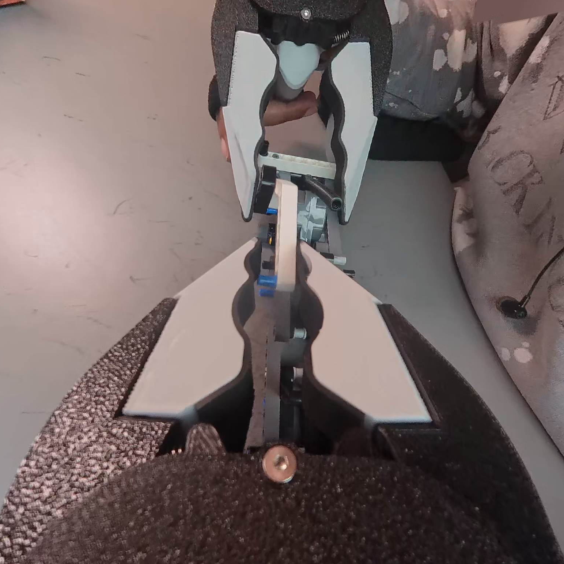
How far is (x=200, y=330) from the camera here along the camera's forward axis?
0.084 metres

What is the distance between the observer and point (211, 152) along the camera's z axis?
0.273m

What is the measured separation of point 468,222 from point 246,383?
0.279 m

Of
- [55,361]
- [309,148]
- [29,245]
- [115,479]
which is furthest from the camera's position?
[309,148]

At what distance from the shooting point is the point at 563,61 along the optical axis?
0.219m

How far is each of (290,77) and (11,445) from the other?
25.5cm

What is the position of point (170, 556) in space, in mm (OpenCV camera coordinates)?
(-16, 39, 42)

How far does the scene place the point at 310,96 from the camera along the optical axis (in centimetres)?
22.5

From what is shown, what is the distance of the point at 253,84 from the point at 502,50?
272 mm

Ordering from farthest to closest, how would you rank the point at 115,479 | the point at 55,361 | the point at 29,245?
1. the point at 29,245
2. the point at 55,361
3. the point at 115,479

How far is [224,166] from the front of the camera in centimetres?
26.6

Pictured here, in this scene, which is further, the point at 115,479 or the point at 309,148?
the point at 309,148

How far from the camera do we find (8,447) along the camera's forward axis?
0.138 meters

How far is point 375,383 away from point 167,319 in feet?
0.199

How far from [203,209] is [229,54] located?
0.108 m

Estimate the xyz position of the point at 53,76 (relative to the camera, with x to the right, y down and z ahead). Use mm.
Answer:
(-228, -205, 282)

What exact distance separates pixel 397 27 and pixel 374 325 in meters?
0.296

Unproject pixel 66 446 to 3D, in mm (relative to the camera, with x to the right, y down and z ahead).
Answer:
(-42, 32, 58)

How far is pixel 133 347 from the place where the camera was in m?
0.079

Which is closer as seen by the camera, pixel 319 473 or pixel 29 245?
pixel 319 473

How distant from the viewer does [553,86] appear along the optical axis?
0.727ft

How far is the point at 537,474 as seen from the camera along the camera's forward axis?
0.183 meters
